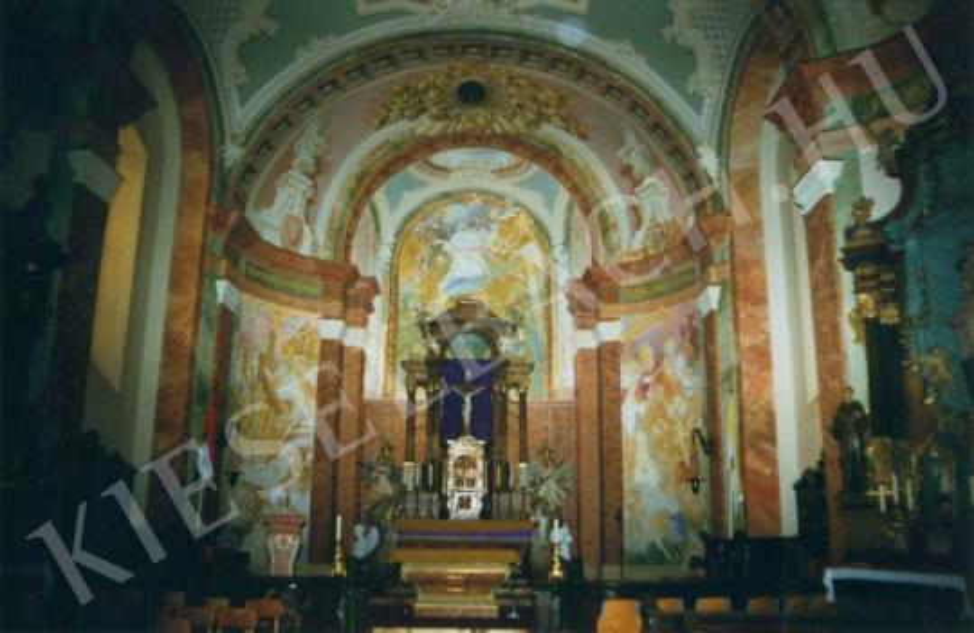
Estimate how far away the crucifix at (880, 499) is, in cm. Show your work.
Edges: (875, 486), (893, 510)
Physical size ≈ 28.5 cm
Size in the image = √((893 - 875)² + (510 - 486)²) = 30 px
Focal length ≈ 920 px
Depth = focal length × physical size / size in the image = 920 × 28.5 / 30 = 874.0 cm
